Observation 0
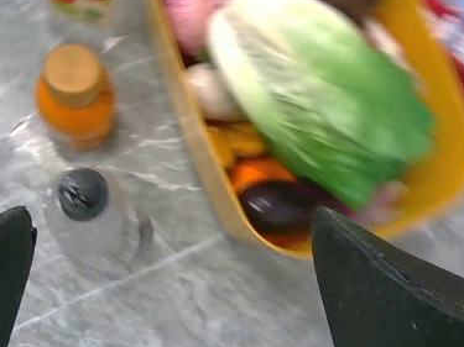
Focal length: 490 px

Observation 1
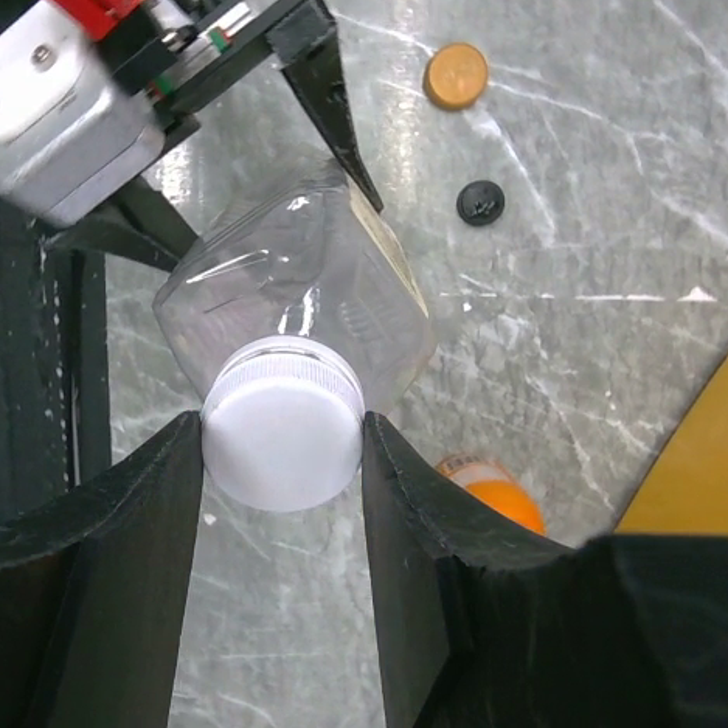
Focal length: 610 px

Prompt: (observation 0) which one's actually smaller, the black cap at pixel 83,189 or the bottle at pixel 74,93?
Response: The black cap.

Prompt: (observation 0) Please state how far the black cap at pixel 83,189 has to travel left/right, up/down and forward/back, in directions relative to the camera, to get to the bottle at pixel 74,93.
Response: Left by 1.6 cm, up by 6.3 cm and forward by 4.8 cm.

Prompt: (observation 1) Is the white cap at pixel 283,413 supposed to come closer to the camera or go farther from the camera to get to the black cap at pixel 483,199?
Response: Farther.

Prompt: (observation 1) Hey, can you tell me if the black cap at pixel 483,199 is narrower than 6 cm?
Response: Yes.

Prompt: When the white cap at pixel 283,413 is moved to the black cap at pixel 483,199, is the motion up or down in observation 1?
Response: Up.

